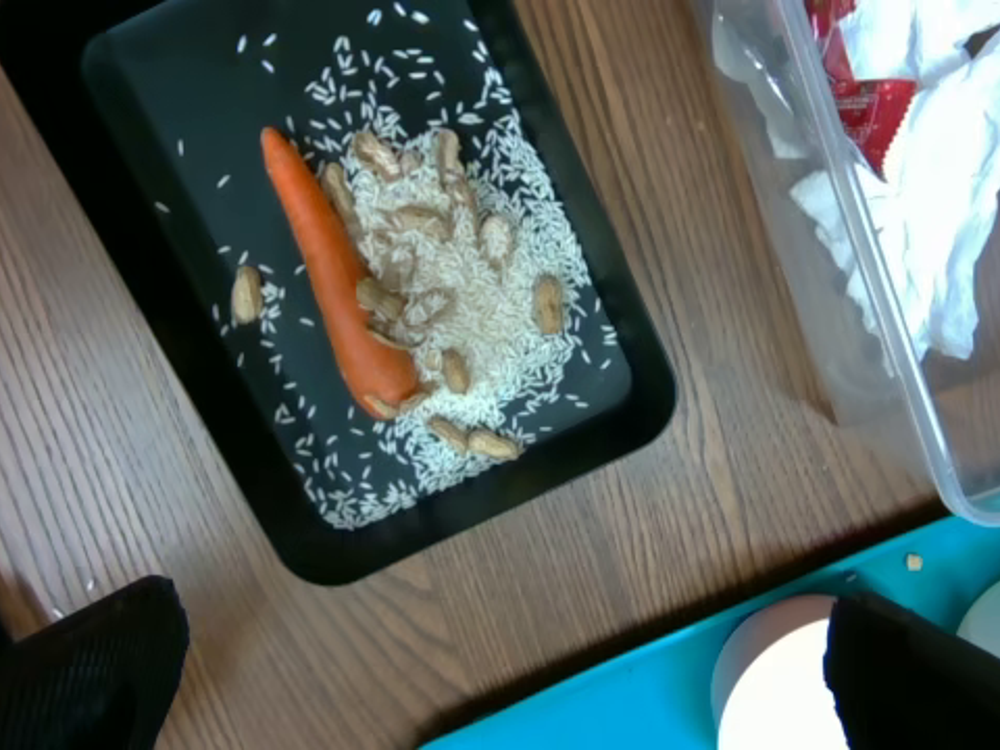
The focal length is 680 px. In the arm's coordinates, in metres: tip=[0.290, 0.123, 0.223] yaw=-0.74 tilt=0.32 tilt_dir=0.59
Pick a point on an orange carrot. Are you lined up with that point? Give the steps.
Orange carrot: at (330, 263)
Where the gripper would land: (470, 380)
Gap right in the picture ≈ -0.063 m
Gap up in the picture ≈ 0.054 m
Picture right, in the arm's axes = (cos(yaw), sin(yaw)) = (cos(-0.74), sin(-0.74)) = (0.738, -0.674)
Picture up, in the arm's axes = (-sin(yaw), cos(yaw)) = (0.674, 0.738)
Move = gap right · picture right + gap up · picture up = -0.063 · (0.738, -0.674) + 0.054 · (0.674, 0.738) = (-0.010, 0.082) m
Target = tip + move = (0.290, 0.123) + (-0.010, 0.082) = (0.280, 0.205) m
Distance to move = √((-0.010)² + 0.082²) = 0.083 m
Lined up (within 0.02 m)? 0.083 ≥ 0.02, so no
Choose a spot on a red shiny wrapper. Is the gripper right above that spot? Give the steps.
Red shiny wrapper: at (861, 107)
Where the gripper would land: (470, 380)
Gap right in the picture ≈ 0.152 m
Gap up in the picture ≈ 0.116 m
Picture right, in the arm's axes = (cos(yaw), sin(yaw)) = (cos(-0.74), sin(-0.74)) = (0.738, -0.674)
Picture up, in the arm's axes = (-sin(yaw), cos(yaw)) = (0.674, 0.738)
Move = gap right · picture right + gap up · picture up = 0.152 · (0.738, -0.674) + 0.116 · (0.674, 0.738) = (0.190, -0.017) m
Target = tip + move = (0.290, 0.123) + (0.190, -0.017) = (0.480, 0.106) m
Distance to move = √(0.190² + (-0.017)²) = 0.191 m
Lined up (within 0.02 m)? 0.191 ≥ 0.02, so no
